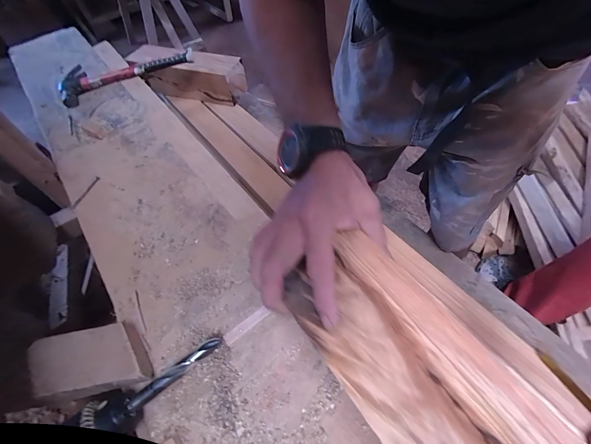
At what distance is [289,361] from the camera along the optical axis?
1.125 ft

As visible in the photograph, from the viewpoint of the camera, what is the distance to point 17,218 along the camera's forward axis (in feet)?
1.486

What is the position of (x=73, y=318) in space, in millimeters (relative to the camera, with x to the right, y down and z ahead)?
(-520, 226, 657)

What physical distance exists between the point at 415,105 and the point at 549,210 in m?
0.779

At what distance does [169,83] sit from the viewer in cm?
87.6

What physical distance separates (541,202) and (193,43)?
1892 millimetres

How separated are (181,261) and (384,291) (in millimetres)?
310

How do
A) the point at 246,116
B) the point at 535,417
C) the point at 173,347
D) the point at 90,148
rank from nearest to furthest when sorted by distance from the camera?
the point at 535,417
the point at 173,347
the point at 90,148
the point at 246,116

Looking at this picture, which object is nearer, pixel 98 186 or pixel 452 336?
pixel 452 336

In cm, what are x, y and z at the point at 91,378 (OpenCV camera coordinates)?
(-22.4, 17.2, 30.9)

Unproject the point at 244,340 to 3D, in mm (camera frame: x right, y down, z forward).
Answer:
(-65, 149, 355)

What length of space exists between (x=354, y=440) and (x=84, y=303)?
2.315 ft

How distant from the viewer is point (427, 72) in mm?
422

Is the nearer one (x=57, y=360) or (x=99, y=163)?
(x=57, y=360)

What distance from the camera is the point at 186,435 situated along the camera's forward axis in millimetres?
306

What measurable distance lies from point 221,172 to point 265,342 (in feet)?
1.019

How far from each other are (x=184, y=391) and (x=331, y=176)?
0.294m

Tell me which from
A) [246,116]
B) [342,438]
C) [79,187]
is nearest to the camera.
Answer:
[342,438]

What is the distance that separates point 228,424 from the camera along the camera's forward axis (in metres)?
0.311

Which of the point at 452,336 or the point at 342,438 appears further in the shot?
the point at 342,438

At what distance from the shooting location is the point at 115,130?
597mm

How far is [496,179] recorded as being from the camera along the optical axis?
45.4 centimetres

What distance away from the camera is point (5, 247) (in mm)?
449
